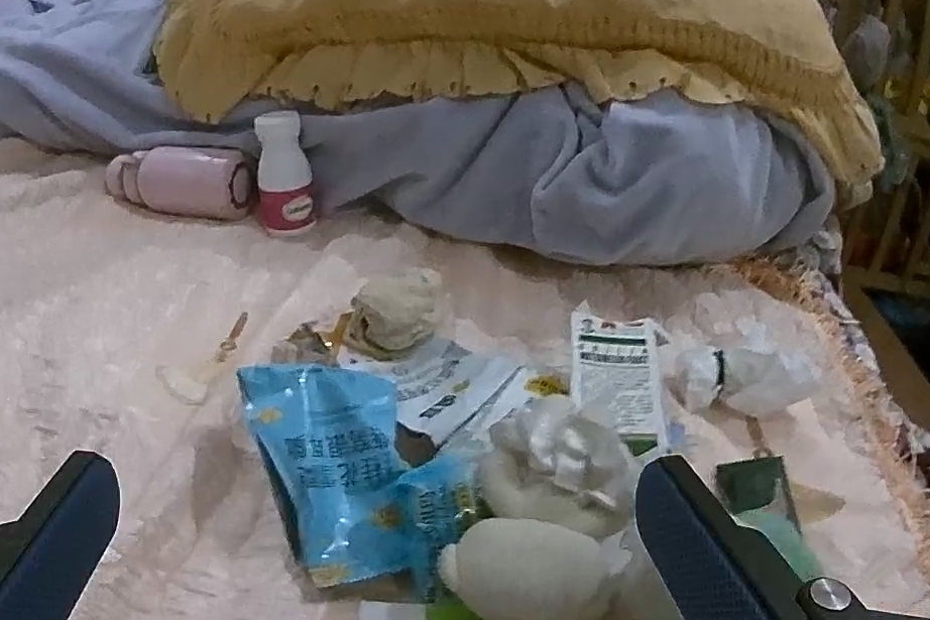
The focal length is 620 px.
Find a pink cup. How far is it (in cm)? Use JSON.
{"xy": [186, 179], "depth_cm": 56.3}
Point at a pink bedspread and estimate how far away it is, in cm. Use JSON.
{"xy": [4, 341], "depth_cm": 40.9}
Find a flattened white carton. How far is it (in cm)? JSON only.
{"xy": [619, 376], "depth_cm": 31.8}
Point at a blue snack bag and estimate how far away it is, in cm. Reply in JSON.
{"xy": [322, 442], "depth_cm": 29.3}
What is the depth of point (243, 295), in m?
0.472
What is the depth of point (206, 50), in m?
0.533
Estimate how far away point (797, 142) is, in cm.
40.7
